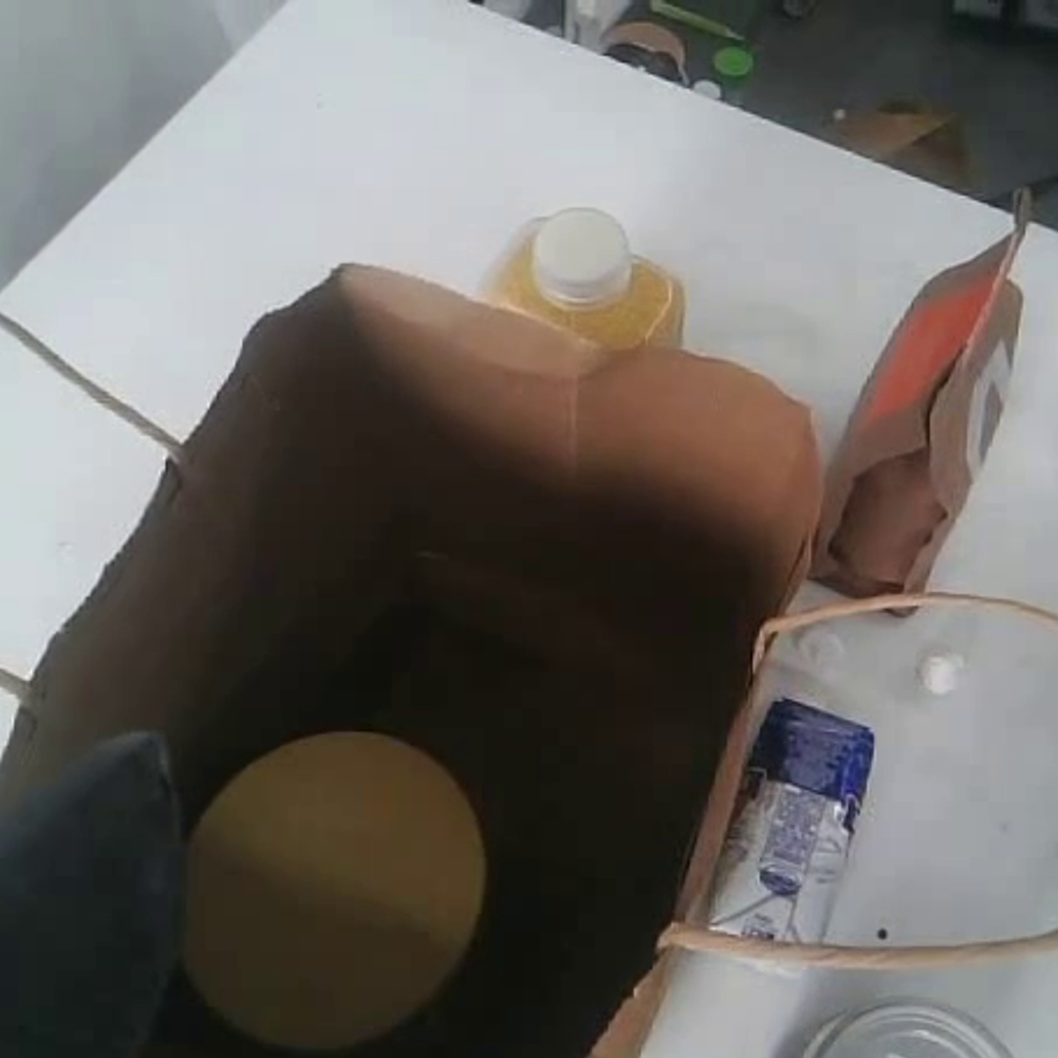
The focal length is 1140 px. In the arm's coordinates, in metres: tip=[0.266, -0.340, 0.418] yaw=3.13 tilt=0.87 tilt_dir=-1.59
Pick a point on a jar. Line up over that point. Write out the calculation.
Jar: at (332, 886)
Going straight down, the gripper lands at: (611, 989)
Error right in the image ≈ -0.082 m
Error up in the image ≈ 0.039 m
Image right, in the arm's axes = (cos(yaw), sin(yaw)) = (cos(3.13), sin(3.13)) = (-1.000, 0.012)
Image up, in the arm's axes = (-sin(yaw), cos(yaw)) = (-0.012, -1.000)
Move = error right × image right + error up × image up = -0.082 × (-1.000, 0.012) + 0.039 × (-0.012, -1.000) = (0.082, -0.040) m
Target = tip + move = (0.266, -0.340) + (0.082, -0.040) = (0.348, -0.380) m
Distance to move = √(0.082² + (-0.040)²) = 0.091 m
Lined up to begin with (within 0.02 m)? 0.091 ≥ 0.02, so no
